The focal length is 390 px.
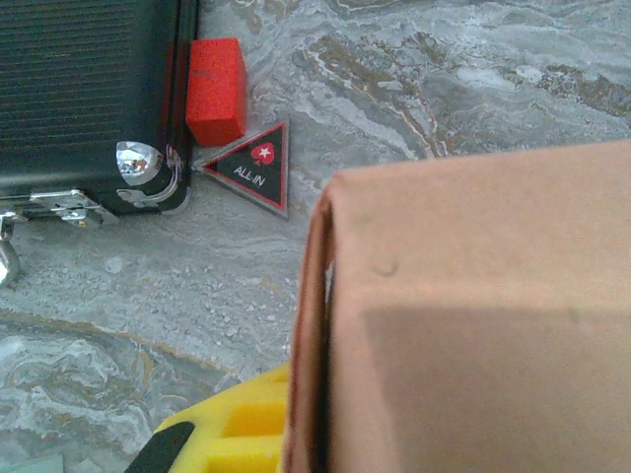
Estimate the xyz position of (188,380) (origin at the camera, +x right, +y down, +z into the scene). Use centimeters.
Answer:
(-7.0, 7.7, 20.6)

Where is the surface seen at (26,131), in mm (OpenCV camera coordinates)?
(-139, -50, 181)

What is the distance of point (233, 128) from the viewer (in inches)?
9.07

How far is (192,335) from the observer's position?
214 millimetres

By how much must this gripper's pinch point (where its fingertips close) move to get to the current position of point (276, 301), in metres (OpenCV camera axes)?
(-0.026, 0.001, 0.125)

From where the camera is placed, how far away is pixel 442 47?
0.877ft

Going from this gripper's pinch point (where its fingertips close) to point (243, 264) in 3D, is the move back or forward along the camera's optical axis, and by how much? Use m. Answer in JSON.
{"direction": "forward", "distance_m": 0.132}

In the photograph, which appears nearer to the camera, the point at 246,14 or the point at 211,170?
the point at 211,170

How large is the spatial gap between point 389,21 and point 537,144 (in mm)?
135

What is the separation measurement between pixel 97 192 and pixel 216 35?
156 millimetres

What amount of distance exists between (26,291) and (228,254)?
121 mm

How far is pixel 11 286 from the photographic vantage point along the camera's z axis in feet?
0.74

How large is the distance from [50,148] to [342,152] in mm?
155

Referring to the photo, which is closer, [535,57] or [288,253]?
[288,253]

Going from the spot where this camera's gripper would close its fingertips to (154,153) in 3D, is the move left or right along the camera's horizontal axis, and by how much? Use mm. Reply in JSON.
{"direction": "left", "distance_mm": 80}

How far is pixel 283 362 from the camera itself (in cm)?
20.7

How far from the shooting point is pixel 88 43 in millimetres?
195

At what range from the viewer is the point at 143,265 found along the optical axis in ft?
0.74

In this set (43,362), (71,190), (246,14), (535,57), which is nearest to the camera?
(71,190)

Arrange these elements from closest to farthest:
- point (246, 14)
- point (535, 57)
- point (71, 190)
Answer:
point (71, 190) → point (535, 57) → point (246, 14)

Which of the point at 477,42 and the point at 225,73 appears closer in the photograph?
the point at 225,73

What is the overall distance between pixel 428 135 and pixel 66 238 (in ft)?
0.77

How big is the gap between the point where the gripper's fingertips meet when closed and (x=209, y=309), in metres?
0.14

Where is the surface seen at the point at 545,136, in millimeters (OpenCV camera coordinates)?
(143, -64, 243)

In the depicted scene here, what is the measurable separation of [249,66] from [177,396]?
21.5 centimetres

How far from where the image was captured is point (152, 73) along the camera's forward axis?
0.19 metres

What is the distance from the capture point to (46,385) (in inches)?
8.19
